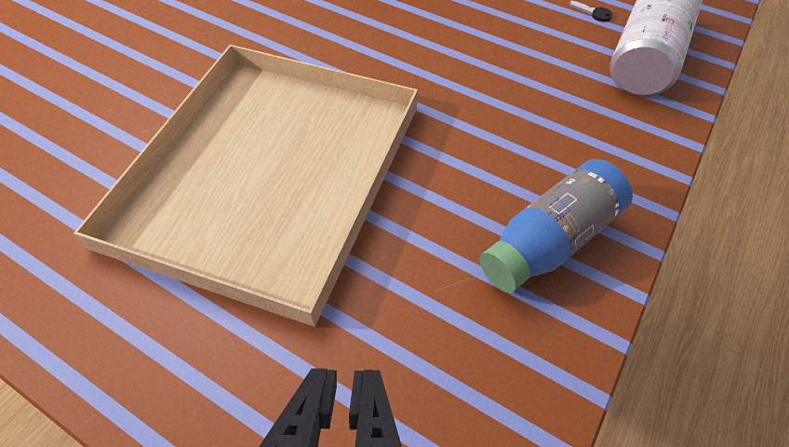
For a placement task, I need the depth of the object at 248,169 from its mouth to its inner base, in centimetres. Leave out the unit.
1.9
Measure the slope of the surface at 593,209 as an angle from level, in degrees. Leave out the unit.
34
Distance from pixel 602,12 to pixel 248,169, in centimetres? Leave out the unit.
36.6
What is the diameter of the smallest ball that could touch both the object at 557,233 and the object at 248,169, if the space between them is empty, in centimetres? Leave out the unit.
8.5
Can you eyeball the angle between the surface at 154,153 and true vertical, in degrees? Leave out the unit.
0
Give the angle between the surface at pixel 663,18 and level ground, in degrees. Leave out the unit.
3
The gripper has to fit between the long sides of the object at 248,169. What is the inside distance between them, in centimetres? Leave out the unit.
16.7
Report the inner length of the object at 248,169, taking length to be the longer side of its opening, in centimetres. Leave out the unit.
20.2
